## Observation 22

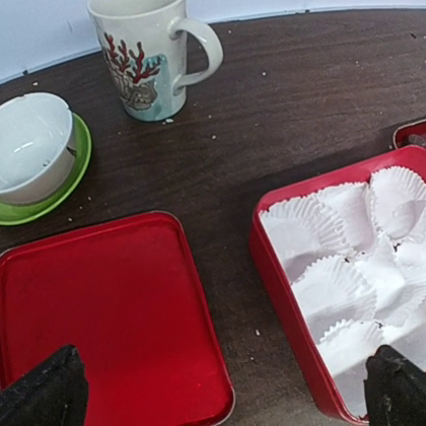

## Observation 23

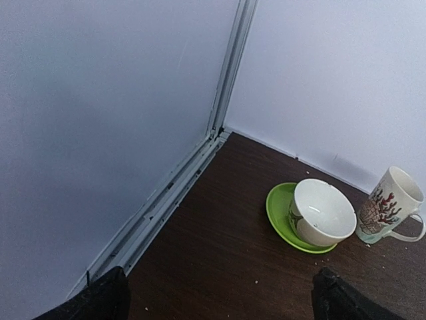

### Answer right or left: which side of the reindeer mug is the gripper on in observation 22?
right

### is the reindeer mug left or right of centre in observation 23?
right

